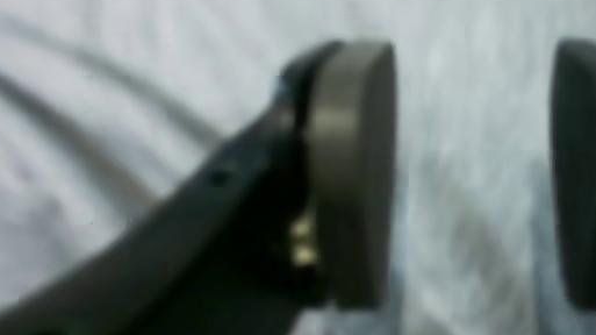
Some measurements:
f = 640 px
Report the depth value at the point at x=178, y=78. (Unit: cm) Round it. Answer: Looks like 20 cm.
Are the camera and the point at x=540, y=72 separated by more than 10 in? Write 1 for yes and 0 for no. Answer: 0
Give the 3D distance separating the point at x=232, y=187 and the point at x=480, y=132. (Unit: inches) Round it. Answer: I'd say 3 in.
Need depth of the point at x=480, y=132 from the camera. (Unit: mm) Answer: Looks like 155 mm.
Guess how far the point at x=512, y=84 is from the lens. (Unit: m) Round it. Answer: Close to 0.15 m.
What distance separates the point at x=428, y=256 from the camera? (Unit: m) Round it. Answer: Somewhere near 0.16 m.
